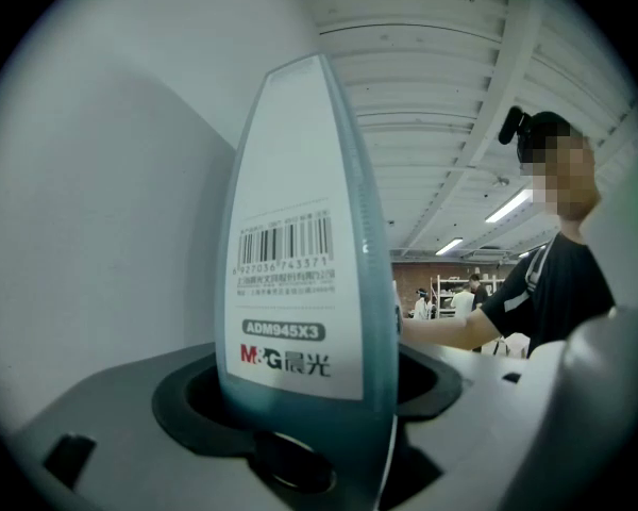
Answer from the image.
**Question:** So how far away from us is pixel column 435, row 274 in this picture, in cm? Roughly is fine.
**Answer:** 432 centimetres

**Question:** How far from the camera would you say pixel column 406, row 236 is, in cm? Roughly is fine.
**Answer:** 403 centimetres

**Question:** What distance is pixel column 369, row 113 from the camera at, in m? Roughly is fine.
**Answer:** 1.13 metres

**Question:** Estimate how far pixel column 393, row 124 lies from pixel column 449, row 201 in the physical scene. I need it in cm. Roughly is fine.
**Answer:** 155 centimetres

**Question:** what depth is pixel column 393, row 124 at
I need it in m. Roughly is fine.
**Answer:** 1.19 metres

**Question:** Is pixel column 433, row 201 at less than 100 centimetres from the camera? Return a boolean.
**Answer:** false

